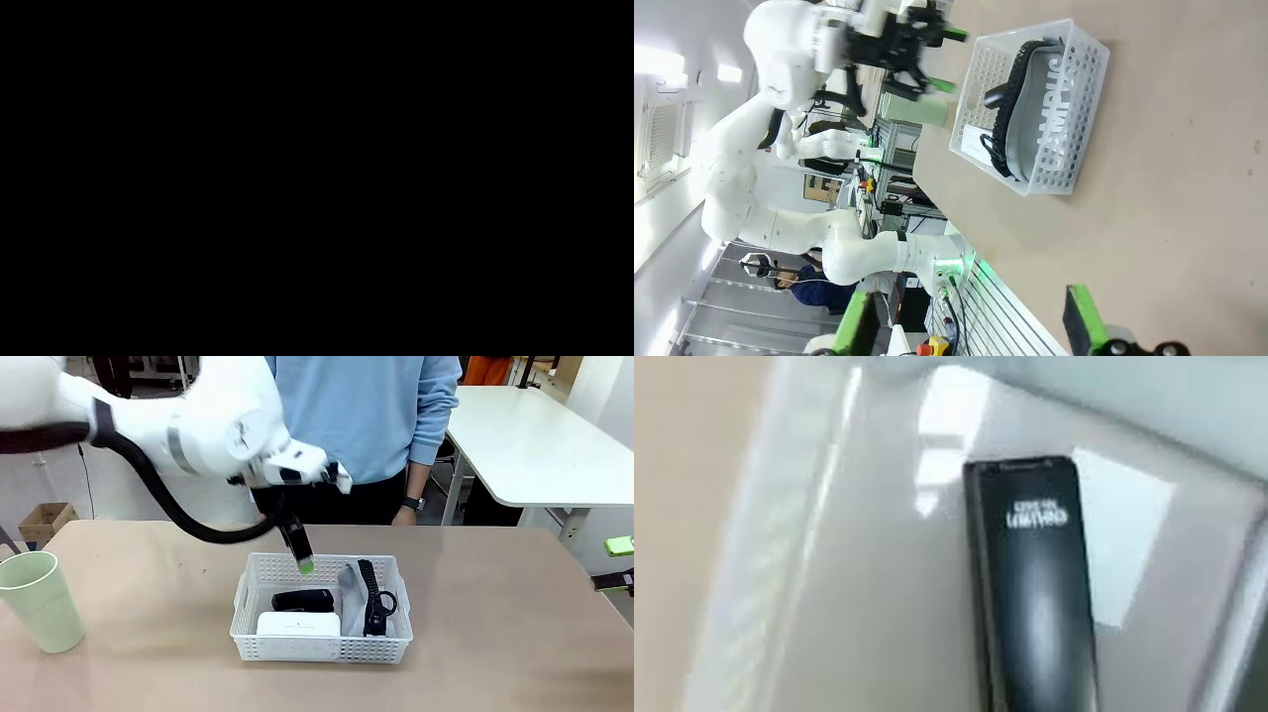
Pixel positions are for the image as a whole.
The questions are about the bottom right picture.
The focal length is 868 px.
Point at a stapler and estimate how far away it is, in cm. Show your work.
Pixel: (1034, 665)
Edge pixels: (980, 661), (1095, 652)
Size in the image = sqrt((1095 - 980)^2 + (661 - 652)^2) = 115 px
Actual size ≈ 3.4 cm
Depth = focal length * actual size / size in the image = 868 * 3.4 / 115 = 25.7 cm
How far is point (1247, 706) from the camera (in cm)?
24.7
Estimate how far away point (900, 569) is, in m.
0.28
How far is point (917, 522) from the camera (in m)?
0.28
